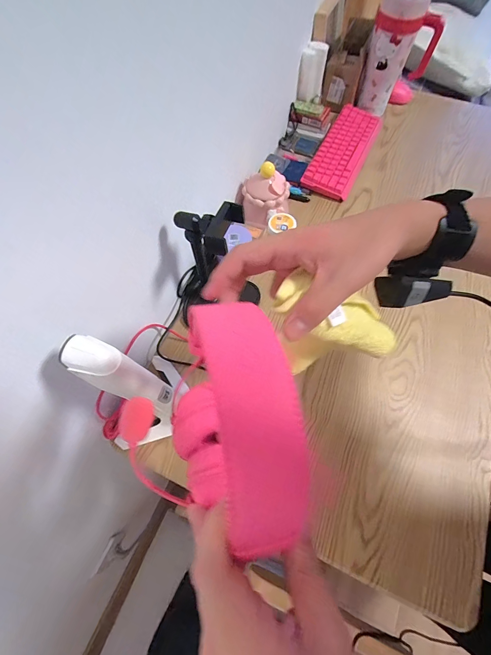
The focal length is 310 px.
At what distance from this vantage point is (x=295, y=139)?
30.57 inches

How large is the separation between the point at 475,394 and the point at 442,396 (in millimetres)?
58

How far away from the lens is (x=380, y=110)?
80.1cm

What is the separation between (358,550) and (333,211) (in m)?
0.646

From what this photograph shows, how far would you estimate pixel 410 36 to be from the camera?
0.692 metres

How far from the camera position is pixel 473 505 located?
0.454 metres

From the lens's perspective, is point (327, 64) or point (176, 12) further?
point (327, 64)

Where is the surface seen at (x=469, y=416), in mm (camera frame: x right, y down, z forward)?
(370, 147, 506)

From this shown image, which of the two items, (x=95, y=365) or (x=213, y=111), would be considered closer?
(x=95, y=365)

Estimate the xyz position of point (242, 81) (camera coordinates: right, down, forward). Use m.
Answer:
(-0.007, -0.590, 0.733)

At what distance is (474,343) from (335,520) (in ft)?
1.276

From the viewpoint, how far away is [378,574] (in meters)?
0.424

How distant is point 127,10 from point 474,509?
3.657 ft

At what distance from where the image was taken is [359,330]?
0.250m

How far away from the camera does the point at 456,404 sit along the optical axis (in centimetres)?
51.3

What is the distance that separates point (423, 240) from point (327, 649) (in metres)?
0.267

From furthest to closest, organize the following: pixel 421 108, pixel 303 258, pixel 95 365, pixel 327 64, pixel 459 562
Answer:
pixel 421 108 → pixel 327 64 → pixel 459 562 → pixel 95 365 → pixel 303 258

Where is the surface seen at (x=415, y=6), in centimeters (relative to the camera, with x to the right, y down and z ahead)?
(35.0, -66.0, 62.9)

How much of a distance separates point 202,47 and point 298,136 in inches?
11.37

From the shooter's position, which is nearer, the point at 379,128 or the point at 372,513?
the point at 372,513

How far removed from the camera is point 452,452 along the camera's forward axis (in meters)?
0.483

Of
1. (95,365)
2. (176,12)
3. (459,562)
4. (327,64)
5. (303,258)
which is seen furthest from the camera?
(327,64)

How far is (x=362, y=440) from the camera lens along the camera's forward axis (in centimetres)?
49.7
